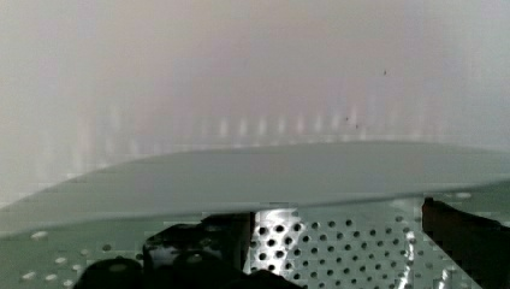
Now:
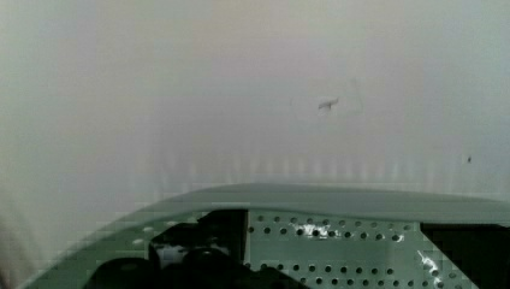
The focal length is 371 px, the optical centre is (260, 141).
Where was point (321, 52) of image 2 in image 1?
out of view
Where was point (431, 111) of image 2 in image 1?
out of view
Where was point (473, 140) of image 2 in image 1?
out of view
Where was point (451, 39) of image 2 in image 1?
out of view
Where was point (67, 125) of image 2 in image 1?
out of view
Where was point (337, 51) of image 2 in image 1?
out of view
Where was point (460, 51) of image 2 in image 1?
out of view
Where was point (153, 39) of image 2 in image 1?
out of view
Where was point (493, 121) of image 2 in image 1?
out of view
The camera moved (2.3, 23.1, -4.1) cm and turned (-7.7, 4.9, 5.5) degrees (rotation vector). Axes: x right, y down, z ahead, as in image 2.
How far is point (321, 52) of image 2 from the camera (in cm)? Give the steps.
In image 1: out of view, so can't triangulate
Estimated depth ≈ 17.9 cm
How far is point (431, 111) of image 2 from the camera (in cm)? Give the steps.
In image 1: out of view, so can't triangulate
Estimated depth ≈ 17.5 cm
